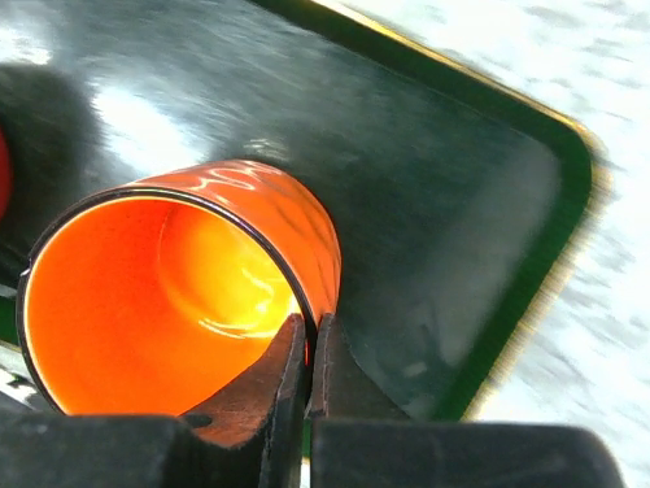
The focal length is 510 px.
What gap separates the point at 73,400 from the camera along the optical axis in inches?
6.04

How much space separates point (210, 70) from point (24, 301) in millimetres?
116

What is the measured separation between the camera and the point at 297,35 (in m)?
0.20

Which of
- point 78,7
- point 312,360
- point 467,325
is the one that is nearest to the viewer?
point 312,360

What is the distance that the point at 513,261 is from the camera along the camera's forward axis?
0.23m

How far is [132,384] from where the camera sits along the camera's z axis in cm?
17.2

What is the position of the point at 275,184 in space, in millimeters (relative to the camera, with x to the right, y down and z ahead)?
(-18, -21, 188)

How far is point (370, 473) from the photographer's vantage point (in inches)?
1.20

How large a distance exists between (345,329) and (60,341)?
4.84 inches

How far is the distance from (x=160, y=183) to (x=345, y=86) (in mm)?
102

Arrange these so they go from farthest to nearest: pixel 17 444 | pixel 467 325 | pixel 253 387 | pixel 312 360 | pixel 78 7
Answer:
pixel 467 325 → pixel 78 7 → pixel 312 360 → pixel 253 387 → pixel 17 444

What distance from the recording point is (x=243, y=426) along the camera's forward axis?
70 millimetres

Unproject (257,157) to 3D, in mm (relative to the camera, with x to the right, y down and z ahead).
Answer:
(-29, -36, 218)

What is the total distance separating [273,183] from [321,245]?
0.03 meters

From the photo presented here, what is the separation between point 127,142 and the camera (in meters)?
0.22

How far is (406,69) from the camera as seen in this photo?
0.673ft

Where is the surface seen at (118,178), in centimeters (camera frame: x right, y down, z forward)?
(-8.9, -2.8, 22.2)

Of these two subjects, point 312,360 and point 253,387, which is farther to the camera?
point 312,360

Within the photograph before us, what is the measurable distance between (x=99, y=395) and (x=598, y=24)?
0.754ft

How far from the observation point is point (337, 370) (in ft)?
0.32

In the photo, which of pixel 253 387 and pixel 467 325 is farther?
pixel 467 325

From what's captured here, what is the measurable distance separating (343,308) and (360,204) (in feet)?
0.16
